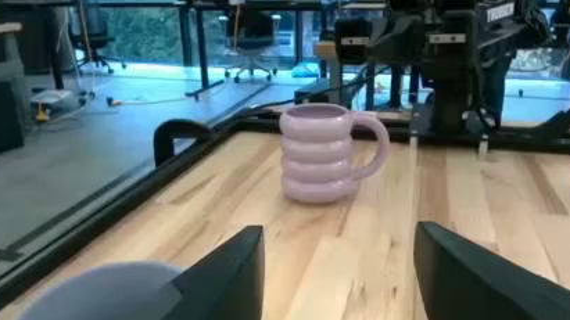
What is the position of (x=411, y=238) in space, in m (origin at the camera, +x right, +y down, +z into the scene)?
(0.132, 0.082, 0.464)

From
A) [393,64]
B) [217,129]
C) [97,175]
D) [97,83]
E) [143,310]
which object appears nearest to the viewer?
[143,310]

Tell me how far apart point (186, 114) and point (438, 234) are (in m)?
3.735

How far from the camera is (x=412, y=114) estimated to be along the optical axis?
0.798 m

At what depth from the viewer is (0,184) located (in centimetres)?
257.4

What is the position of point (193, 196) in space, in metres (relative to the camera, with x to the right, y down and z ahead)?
(-0.115, 0.046, 0.570)

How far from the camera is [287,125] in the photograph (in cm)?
51.5

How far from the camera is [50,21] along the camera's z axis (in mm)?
3685

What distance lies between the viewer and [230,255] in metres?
0.086

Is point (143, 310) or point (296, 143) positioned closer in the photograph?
point (143, 310)

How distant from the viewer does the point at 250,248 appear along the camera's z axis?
0.090 m

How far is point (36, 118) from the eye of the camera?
3.476m

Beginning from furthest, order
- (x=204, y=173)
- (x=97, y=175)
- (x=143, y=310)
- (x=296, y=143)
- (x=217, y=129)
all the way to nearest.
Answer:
(x=97, y=175) → (x=217, y=129) → (x=204, y=173) → (x=296, y=143) → (x=143, y=310)

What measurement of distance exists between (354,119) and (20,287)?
1.281 ft

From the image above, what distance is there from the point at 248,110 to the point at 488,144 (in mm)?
436

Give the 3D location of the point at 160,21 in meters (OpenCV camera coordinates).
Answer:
(-1.330, -1.482, 4.838)

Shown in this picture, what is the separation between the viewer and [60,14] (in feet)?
12.396

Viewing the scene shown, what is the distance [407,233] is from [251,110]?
0.480 metres

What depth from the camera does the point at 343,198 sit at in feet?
1.827

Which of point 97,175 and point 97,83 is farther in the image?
point 97,83

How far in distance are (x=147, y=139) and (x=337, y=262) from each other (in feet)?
9.927

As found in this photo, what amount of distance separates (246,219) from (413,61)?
0.282m
